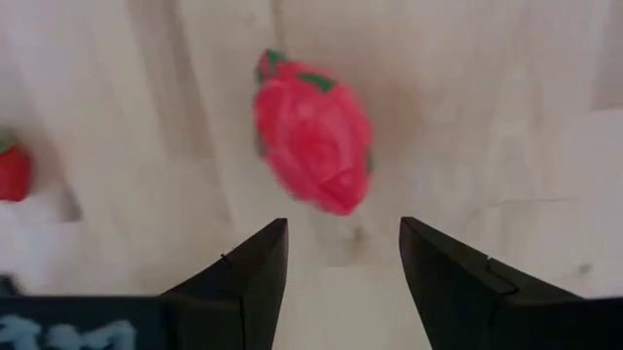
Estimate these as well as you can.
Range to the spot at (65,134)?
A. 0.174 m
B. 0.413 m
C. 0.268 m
A. 0.174 m
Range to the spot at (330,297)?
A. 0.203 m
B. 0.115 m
A. 0.203 m
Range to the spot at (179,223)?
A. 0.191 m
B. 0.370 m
A. 0.191 m
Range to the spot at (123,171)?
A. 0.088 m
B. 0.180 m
B. 0.180 m
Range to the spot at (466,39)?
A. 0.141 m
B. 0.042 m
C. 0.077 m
A. 0.141 m
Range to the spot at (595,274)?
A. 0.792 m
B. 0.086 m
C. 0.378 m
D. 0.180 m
D. 0.180 m
